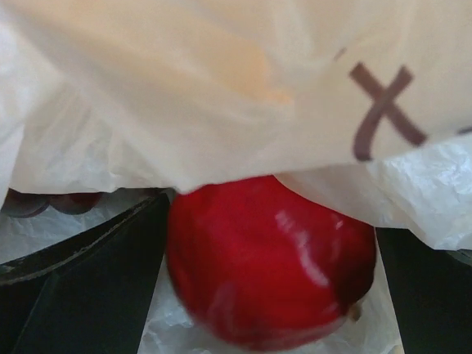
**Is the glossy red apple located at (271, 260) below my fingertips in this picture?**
Yes.

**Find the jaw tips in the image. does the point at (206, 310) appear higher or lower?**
In the image, the point at (206, 310) appears lower than the jaw tips.

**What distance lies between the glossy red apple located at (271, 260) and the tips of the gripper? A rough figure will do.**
47 mm, roughly.

